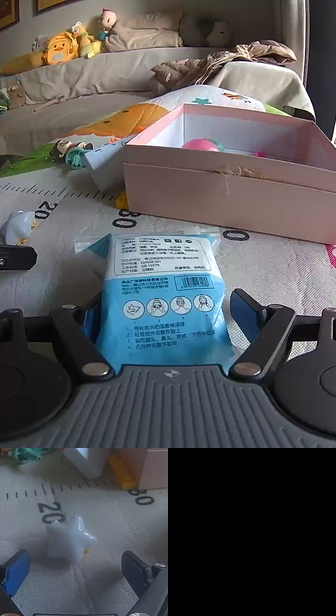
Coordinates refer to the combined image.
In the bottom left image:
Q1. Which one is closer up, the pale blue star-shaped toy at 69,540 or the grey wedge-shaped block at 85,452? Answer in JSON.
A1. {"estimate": "pale blue star-shaped toy"}

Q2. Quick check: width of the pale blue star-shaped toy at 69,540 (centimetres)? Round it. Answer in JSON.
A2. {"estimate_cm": 4}

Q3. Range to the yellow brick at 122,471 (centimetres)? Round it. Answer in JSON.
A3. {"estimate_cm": 25}

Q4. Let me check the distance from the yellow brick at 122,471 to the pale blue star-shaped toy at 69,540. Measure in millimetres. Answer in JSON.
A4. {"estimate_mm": 127}

